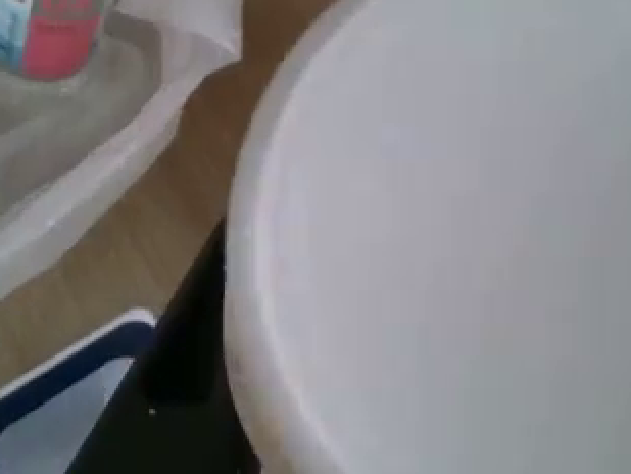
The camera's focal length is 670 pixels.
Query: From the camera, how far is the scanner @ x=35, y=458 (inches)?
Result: 10.7 in.
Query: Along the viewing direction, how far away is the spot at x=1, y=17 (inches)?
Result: 11.6 in.
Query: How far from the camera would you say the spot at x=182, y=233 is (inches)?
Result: 15.3 in.
